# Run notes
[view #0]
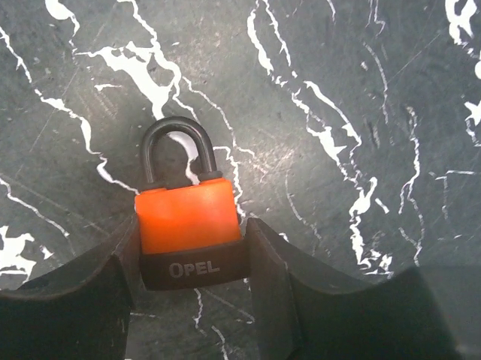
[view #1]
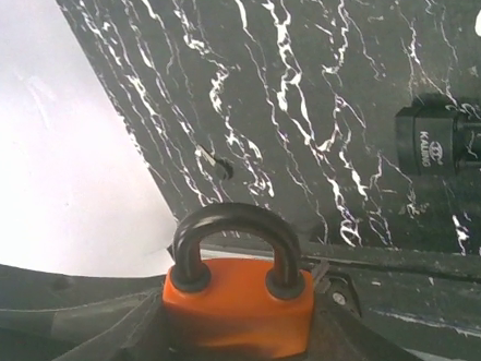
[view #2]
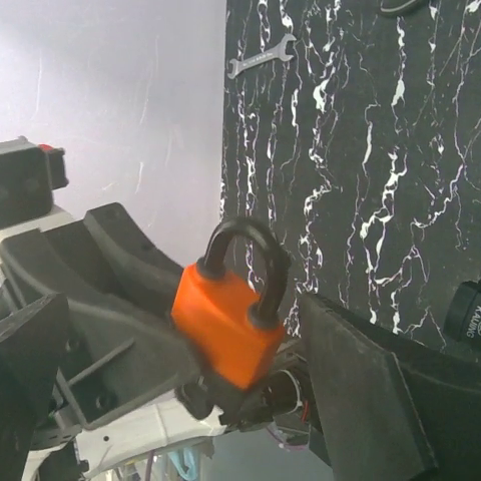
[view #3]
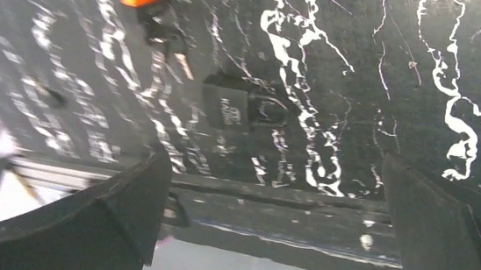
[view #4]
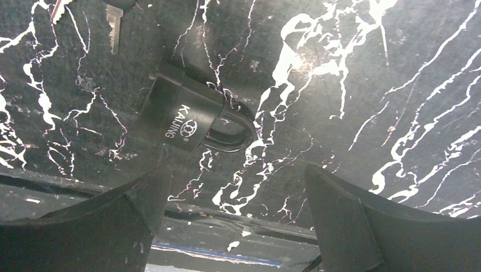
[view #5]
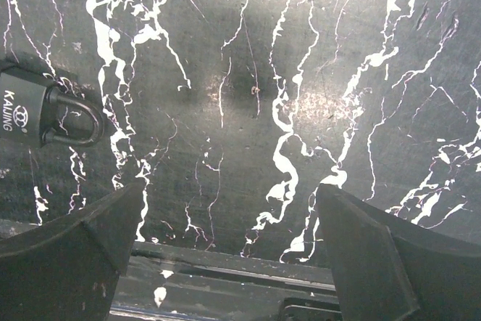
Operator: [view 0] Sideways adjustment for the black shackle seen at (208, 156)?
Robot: right by 11mm
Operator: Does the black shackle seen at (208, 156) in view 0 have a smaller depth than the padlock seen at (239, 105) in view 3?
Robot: yes
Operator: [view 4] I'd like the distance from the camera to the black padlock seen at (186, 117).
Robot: around 168mm
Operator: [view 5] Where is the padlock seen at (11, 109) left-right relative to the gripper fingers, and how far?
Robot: left by 149mm
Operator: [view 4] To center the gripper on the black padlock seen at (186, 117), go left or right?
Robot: left
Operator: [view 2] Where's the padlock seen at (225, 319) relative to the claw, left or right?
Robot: right
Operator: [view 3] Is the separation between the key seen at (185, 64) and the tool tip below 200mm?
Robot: no
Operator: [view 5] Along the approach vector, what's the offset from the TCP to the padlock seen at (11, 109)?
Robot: around 84mm
